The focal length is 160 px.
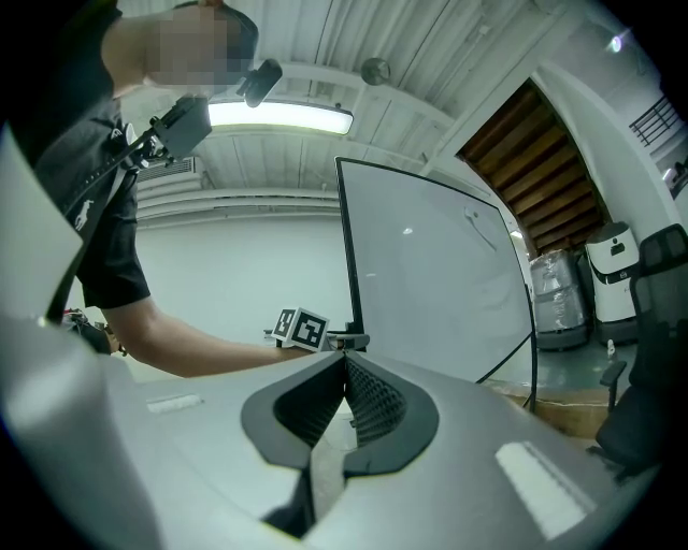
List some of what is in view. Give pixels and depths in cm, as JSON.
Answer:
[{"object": "board", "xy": [431, 279], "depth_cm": 49.5}]

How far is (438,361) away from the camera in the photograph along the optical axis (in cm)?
41.5

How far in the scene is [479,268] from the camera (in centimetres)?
59.8

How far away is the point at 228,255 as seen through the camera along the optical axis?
187.3 centimetres

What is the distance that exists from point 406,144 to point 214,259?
2793 millimetres

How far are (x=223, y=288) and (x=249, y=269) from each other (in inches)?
16.60

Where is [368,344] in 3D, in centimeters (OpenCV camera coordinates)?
(5.5, 17.4, 37.1)

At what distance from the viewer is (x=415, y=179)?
0.636 m

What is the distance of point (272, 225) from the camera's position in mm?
2137

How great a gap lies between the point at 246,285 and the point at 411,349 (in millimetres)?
1999

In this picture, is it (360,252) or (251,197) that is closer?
(360,252)

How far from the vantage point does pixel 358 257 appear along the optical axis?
1.438 ft

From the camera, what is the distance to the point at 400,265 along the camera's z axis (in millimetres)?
473

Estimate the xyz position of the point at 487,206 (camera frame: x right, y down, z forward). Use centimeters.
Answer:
(91.7, -42.3, 80.9)

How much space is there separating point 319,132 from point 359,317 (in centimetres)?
159.6

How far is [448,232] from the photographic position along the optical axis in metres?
0.593

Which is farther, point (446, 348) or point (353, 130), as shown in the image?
point (353, 130)

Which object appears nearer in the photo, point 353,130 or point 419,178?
point 419,178
